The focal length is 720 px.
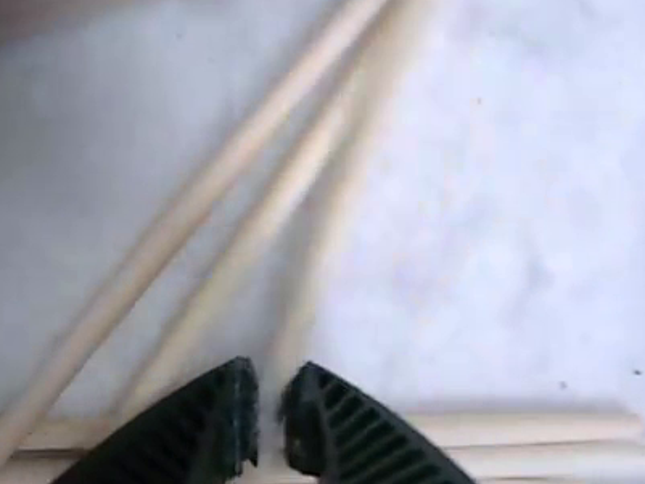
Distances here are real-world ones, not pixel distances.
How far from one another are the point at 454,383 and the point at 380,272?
0.026 m

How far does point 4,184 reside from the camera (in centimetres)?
13.4

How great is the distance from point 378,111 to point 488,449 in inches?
2.70

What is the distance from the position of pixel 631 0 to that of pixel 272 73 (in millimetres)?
62

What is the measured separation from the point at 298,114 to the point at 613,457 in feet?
0.291

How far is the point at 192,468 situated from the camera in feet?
0.331

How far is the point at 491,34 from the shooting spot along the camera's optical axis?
0.128 meters

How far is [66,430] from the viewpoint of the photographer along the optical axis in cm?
14.0

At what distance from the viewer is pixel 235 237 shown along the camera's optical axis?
0.134m

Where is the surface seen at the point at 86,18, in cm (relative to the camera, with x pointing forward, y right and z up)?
(12.8, -4.1, 3.9)

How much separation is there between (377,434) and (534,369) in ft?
0.144

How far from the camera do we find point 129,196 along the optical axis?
0.437ft

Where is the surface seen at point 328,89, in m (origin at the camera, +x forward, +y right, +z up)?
(0.130, 0.001, 0.027)

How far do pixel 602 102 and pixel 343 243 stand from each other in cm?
5.2

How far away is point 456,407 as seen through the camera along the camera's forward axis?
14.0 centimetres

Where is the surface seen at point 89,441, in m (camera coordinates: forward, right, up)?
(0.140, -0.046, -0.039)

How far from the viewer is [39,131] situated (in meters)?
0.132

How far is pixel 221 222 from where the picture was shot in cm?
13.4
